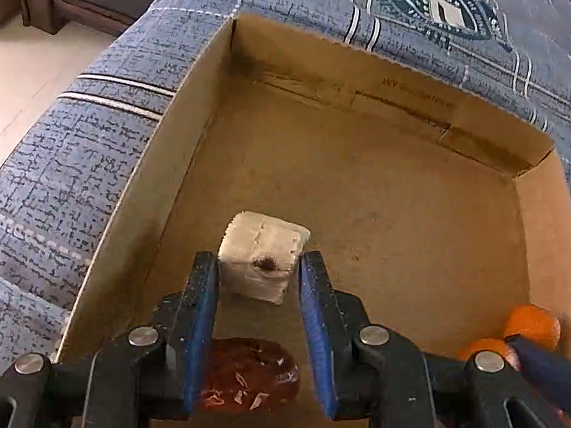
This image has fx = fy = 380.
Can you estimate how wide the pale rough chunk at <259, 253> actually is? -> 2.4 centimeters.
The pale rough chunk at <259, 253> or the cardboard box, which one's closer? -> The pale rough chunk.
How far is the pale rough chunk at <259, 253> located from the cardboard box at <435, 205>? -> 10.7 centimeters.
